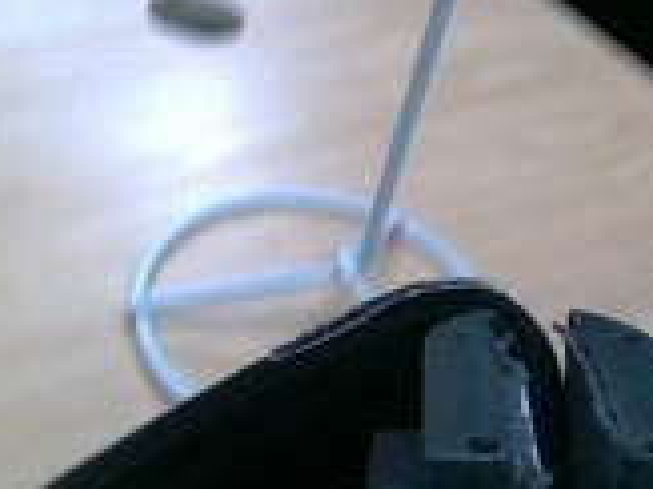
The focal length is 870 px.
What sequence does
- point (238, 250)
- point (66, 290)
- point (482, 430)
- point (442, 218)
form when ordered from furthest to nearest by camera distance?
1. point (442, 218)
2. point (238, 250)
3. point (66, 290)
4. point (482, 430)

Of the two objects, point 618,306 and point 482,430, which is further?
point 618,306

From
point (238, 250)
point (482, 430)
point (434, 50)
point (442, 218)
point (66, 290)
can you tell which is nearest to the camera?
point (482, 430)

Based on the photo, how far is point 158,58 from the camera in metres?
0.439

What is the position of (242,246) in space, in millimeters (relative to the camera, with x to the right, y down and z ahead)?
(-32, 1, 350)

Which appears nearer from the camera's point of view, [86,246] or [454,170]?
[86,246]

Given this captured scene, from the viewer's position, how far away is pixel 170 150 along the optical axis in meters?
0.388

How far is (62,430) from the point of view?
0.273m

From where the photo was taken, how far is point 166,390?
0.291 meters

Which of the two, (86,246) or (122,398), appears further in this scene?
(86,246)

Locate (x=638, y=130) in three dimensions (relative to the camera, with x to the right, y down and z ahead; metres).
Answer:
(0.179, -0.066, 0.488)

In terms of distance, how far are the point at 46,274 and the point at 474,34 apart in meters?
0.312

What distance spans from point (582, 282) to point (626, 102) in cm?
18.1

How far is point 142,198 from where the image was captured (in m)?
0.361

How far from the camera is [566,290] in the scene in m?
0.369

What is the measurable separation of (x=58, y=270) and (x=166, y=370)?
0.062m

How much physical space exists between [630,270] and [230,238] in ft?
0.593

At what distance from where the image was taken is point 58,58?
0.424m

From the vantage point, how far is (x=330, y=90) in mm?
451

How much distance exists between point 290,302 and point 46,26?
7.94 inches

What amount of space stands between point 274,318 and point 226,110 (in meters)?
0.131

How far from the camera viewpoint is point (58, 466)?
0.263 meters

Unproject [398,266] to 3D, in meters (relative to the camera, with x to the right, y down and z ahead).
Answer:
(0.030, 0.009, 0.359)
